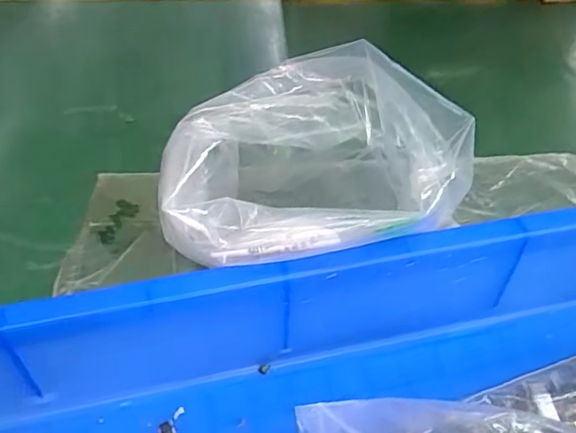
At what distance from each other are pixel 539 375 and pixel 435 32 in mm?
1808

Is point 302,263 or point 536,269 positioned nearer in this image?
point 302,263

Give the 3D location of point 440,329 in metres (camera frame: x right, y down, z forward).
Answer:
(0.086, 0.064, 0.312)

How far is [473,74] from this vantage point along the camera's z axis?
184.9 cm

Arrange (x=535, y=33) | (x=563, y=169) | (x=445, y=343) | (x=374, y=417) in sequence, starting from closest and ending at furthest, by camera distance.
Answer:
(x=374, y=417) → (x=445, y=343) → (x=563, y=169) → (x=535, y=33)

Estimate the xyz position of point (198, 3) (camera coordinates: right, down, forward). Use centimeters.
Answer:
(-33.1, -78.6, 205.3)

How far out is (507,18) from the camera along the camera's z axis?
1790 millimetres

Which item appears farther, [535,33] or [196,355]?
[535,33]

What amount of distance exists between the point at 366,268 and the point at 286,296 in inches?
1.57

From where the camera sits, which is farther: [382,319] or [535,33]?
[535,33]

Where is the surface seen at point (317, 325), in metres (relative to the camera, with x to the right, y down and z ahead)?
(0.015, 0.057, 0.289)

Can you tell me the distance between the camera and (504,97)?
1803 mm

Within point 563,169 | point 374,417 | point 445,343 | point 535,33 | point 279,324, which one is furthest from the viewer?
point 535,33

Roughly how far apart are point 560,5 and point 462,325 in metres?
1.69

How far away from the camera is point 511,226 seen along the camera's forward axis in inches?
10.94

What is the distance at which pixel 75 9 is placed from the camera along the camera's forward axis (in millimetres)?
1991

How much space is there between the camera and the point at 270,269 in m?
0.25

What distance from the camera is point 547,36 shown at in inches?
67.75

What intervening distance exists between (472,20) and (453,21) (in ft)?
0.20

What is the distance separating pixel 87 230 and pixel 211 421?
0.15 metres

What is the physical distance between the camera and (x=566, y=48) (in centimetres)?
169.3

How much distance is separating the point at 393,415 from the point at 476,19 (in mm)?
1848

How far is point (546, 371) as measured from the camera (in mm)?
279
